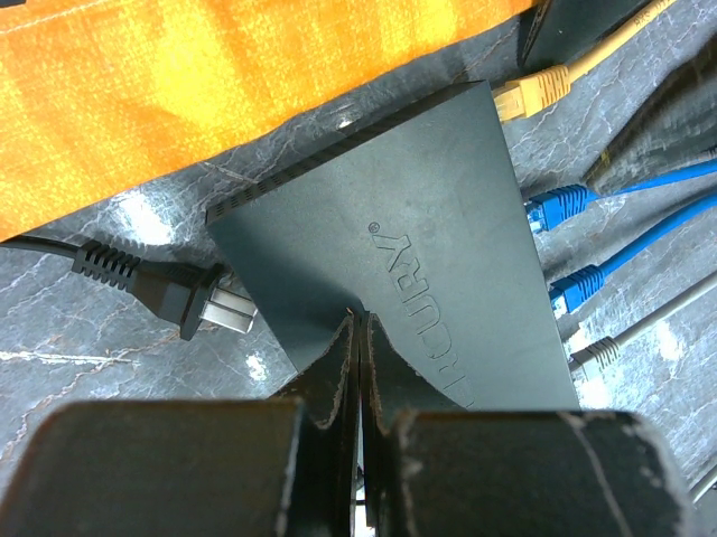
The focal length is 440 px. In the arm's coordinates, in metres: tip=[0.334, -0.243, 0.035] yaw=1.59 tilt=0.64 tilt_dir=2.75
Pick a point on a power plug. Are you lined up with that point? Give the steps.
Power plug: at (168, 291)
Where the gripper would land if lowered vertically: (341, 297)
Gap right in the image ≈ -0.059 m
Gap up in the image ≈ 0.018 m
Image right, in the arm's axes = (cos(yaw), sin(yaw)) = (cos(1.59), sin(1.59)) = (-0.019, 1.000)
Image up, in the arm's axes = (-sin(yaw), cos(yaw)) = (-1.000, -0.019)
Move = gap right × image right + gap up × image up = -0.059 × (-0.019, 1.000) + 0.018 × (-1.000, -0.019) = (-0.017, -0.059) m
New position = tip + move = (0.334, -0.243) + (-0.017, -0.059) = (0.317, -0.302) m
Length of the move = √((-0.017)² + (-0.059)²) = 0.061 m
Lined up (within 0.02 m)? 0.061 ≥ 0.02, so no
